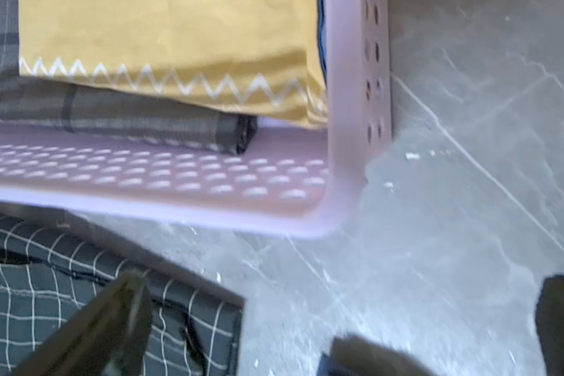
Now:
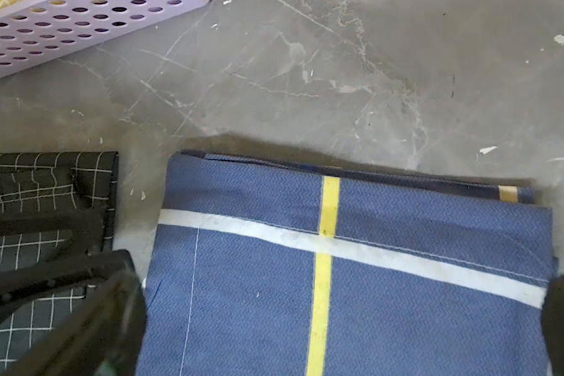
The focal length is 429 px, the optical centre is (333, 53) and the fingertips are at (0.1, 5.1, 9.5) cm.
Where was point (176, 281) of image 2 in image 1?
out of view
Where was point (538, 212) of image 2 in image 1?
out of view
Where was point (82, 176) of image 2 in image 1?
[197, 329]
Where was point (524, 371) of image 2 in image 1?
out of view
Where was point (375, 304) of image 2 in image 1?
out of view
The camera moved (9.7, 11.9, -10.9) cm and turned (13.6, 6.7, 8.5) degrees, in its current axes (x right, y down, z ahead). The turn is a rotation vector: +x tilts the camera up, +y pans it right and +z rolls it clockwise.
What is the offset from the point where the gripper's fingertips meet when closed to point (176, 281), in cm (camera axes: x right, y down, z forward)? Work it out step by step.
Same point in image 1: out of view, so can't triangulate
Depth by eye ≈ 24.9 cm
Right of the camera ≈ -9.2 cm
Down from the camera ≈ 12.4 cm
From the fingertips = (right, down, depth) − fingertips = (-9.2, 12.4, 24.9) − (0.1, 5.1, 9.5) = (-9.3, 7.3, 15.4) cm
Between the fingers? no
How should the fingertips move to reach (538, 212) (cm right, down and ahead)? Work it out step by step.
Same point in image 1: out of view, so can't triangulate
Depth by eye ≈ 20.6 cm
Right of the camera ≈ 9.8 cm
Down from the camera ≈ 7.1 cm
From the fingertips = (right, down, depth) − fingertips = (9.8, 7.1, 20.6) − (0.1, 5.1, 9.5) = (9.7, 2.0, 11.1) cm
Between the fingers? no
